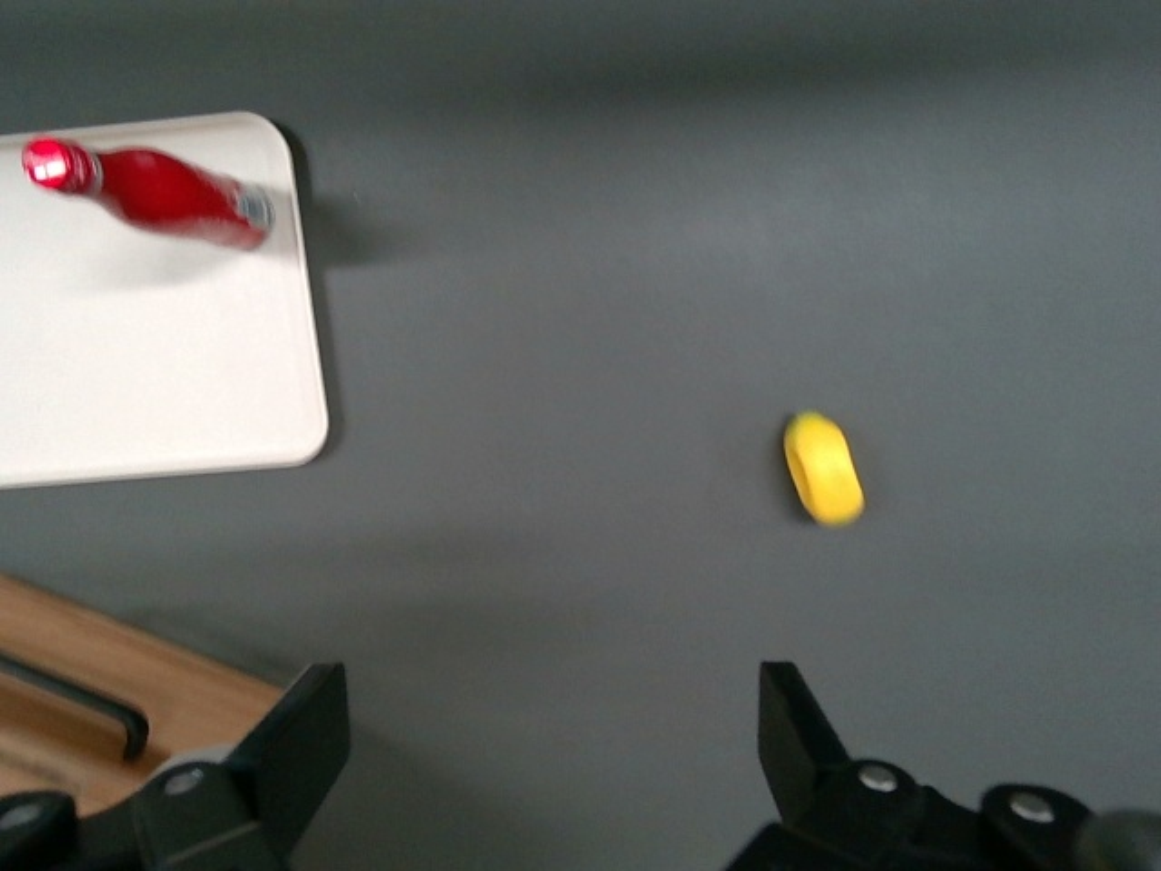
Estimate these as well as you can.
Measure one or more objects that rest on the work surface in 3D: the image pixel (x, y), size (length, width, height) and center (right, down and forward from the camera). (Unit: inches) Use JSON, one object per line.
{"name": "yellow computer mouse", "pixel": [824, 478], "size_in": [3.4, 1.7, 2.0], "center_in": [7.1, 1.0, 21.0]}

